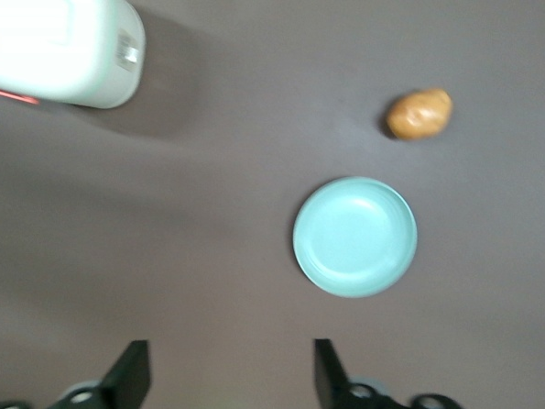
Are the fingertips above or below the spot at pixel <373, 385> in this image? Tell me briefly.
In the image, the fingertips are above the spot at pixel <373, 385>.
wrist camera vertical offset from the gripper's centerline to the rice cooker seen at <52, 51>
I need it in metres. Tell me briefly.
Target offset 0.207 m up.
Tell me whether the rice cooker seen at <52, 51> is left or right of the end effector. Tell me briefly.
Left!
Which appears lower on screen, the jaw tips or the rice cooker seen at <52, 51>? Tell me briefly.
In the image, the jaw tips appear lower than the rice cooker seen at <52, 51>.
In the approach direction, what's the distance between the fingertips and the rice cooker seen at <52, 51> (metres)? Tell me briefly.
Close to 0.254 m.
